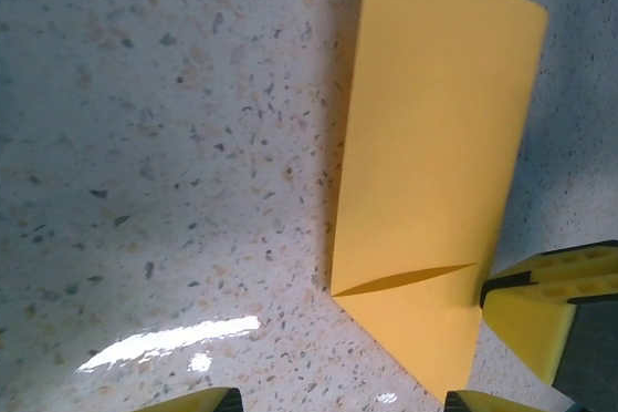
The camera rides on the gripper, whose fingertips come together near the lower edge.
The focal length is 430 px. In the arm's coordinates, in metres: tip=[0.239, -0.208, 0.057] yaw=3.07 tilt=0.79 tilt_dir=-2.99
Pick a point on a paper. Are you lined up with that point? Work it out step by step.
Paper: pixel (446, 63)
Going straight down, the gripper lands at: (228, 331)
Gap right in the picture ≈ 0.084 m
Gap up in the picture ≈ 0.076 m
Picture right, in the arm's axes = (cos(yaw), sin(yaw)) = (cos(3.07), sin(3.07)) = (-0.997, 0.072)
Picture up, in the arm's axes = (-sin(yaw), cos(yaw)) = (-0.072, -0.997)
Move = gap right × picture right + gap up × picture up = 0.084 × (-0.997, 0.072) + 0.076 × (-0.072, -0.997) = (-0.089, -0.070) m
Target = tip + move = (0.239, -0.208) + (-0.089, -0.070) = (0.150, -0.278) m
Distance to move = √((-0.089)² + (-0.070)²) = 0.113 m
Lined up (within 0.02 m)? 0.113 ≥ 0.02, so no
